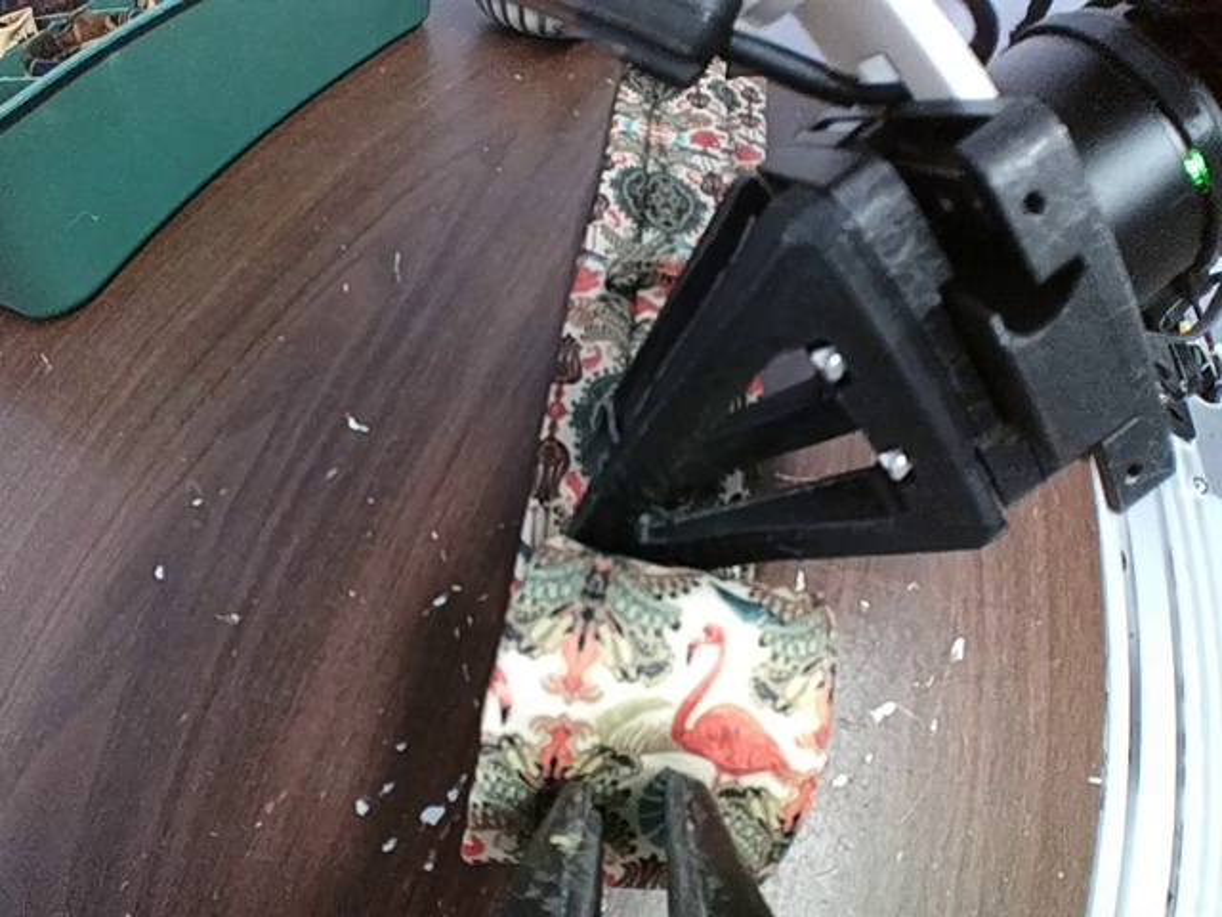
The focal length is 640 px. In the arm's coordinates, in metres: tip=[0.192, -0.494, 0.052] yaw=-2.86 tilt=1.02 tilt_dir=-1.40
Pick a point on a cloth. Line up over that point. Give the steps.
Cloth: at (638, 669)
Where the gripper would land: (602, 816)
Gap right in the picture ≈ -0.002 m
Gap up in the picture ≈ 0.017 m
Picture right, in the arm's axes = (cos(yaw), sin(yaw)) = (cos(-2.86), sin(-2.86)) = (-0.961, -0.278)
Picture up, in the arm's axes = (-sin(yaw), cos(yaw)) = (0.278, -0.961)
Move = gap right * picture right + gap up * picture up = -0.002 * (-0.961, -0.278) + 0.017 * (0.278, -0.961) = (0.007, -0.016) m
Goal = tip + move = (0.192, -0.494) + (0.007, -0.016) = (0.199, -0.510) m
Distance to move = sqrt(0.007^2 + (-0.016)^2) = 0.017 m
Lined up already (within 0.02 m)? 0.017 < 0.02, so yes
